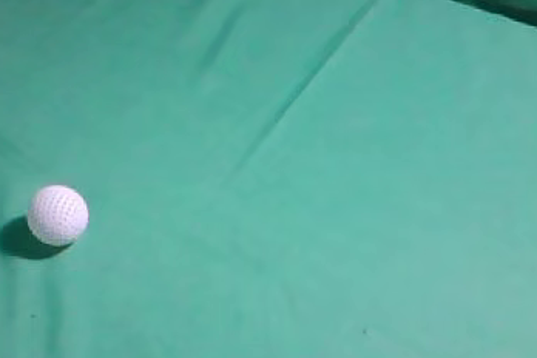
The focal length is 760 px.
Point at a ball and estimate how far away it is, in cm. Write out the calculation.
Pixel: (57, 210)
Endpoints: (48, 244), (67, 187)
Span in pixels = √((67 − 48)² + (244 − 187)²) = 60 px
Actual span ≈ 4.0 cm
Depth = focal length × actual span / span in pixels = 760 × 4.0 / 60 = 50.7 cm
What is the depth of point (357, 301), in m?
0.49
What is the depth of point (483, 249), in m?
0.52
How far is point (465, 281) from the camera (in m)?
0.50
